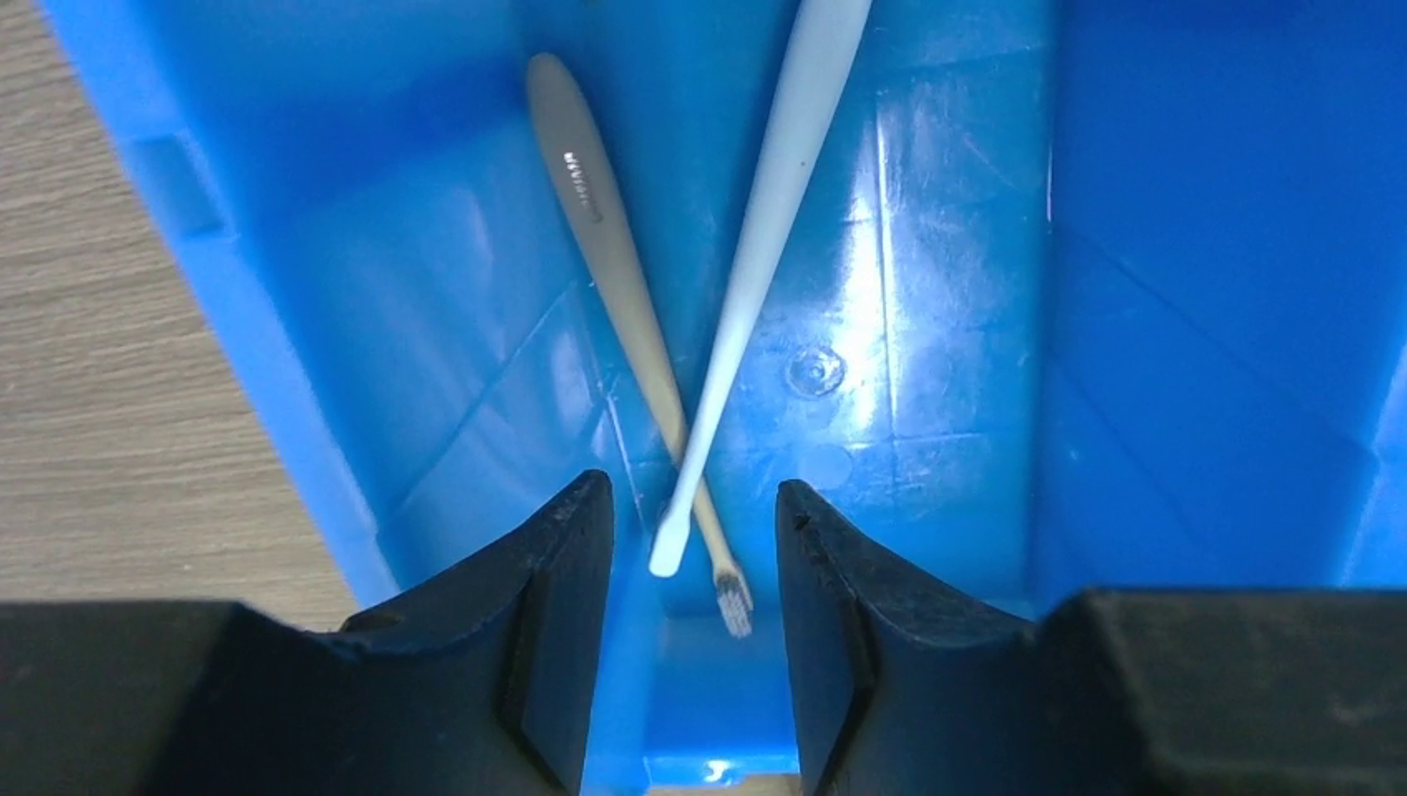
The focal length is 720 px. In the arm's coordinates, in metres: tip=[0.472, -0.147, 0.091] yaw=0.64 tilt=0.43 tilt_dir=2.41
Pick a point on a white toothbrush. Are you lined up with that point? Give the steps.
White toothbrush: pixel (755, 249)
Going straight down, the gripper lands at: (711, 385)
Gap right in the image ≈ 0.011 m
Gap up in the image ≈ 0.038 m
Image right, in the arm's axes = (cos(yaw), sin(yaw)) = (cos(0.64), sin(0.64)) = (0.802, 0.597)
Image up, in the arm's axes = (-sin(yaw), cos(yaw)) = (-0.597, 0.802)
Move = gap right × image right + gap up × image up = 0.011 × (0.802, 0.597) + 0.038 × (-0.597, 0.802) = (-0.014, 0.037) m
Target = tip + move = (0.472, -0.147) + (-0.014, 0.037) = (0.458, -0.110) m
Distance to move = √((-0.014)² + 0.037²) = 0.040 m
Lined up (within 0.02 m)? 0.040 ≥ 0.02, so no
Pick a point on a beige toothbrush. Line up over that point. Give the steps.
Beige toothbrush: pixel (606, 249)
Going straight down, the gripper lands at: (711, 385)
Gap right in the image ≈ -0.027 m
Gap up in the image ≈ 0.038 m
Image right, in the arm's axes = (cos(yaw), sin(yaw)) = (cos(0.64), sin(0.64)) = (0.802, 0.597)
Image up, in the arm's axes = (-sin(yaw), cos(yaw)) = (-0.597, 0.802)
Move = gap right × image right + gap up × image up = -0.027 × (0.802, 0.597) + 0.038 × (-0.597, 0.802) = (-0.044, 0.014) m
Target = tip + move = (0.472, -0.147) + (-0.044, 0.014) = (0.428, -0.133) m
Distance to move = √((-0.044)² + 0.014²) = 0.046 m
Already lined up (within 0.02 m)? 0.046 ≥ 0.02, so no
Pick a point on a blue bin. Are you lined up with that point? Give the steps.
Blue bin: pixel (1162, 249)
Going straight down, the gripper lands at: (711, 385)
Gap right in the image ≈ 0.086 m
Gap up in the image ≈ 0.051 m
Image right, in the arm's axes = (cos(yaw), sin(yaw)) = (cos(0.64), sin(0.64)) = (0.802, 0.597)
Image up, in the arm's axes = (-sin(yaw), cos(yaw)) = (-0.597, 0.802)
Move = gap right × image right + gap up × image up = 0.086 × (0.802, 0.597) + 0.051 × (-0.597, 0.802) = (0.039, 0.092) m
Target = tip + move = (0.472, -0.147) + (0.039, 0.092) = (0.511, -0.055) m
Distance to move = √(0.039² + 0.092²) = 0.100 m
Lined up (within 0.02 m)? 0.100 ≥ 0.02, so no
